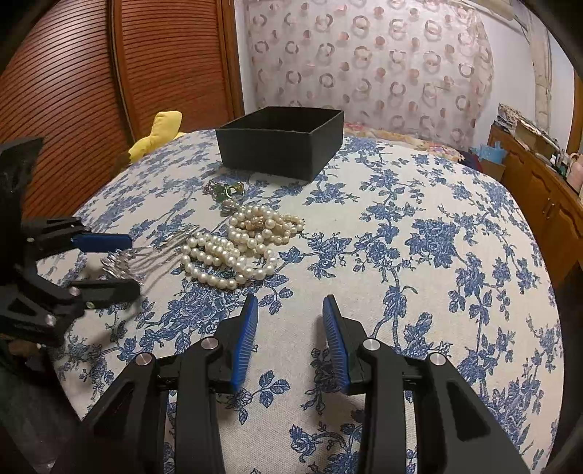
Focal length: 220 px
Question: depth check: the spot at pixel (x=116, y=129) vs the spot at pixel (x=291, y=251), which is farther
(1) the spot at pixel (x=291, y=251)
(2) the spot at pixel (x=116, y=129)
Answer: (2)

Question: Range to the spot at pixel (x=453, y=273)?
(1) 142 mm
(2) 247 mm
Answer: (1)

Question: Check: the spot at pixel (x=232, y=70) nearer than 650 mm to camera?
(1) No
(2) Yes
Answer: (1)

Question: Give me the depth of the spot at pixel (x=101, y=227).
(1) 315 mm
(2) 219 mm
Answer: (2)

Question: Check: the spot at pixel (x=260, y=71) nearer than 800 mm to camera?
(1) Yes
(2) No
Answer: (2)

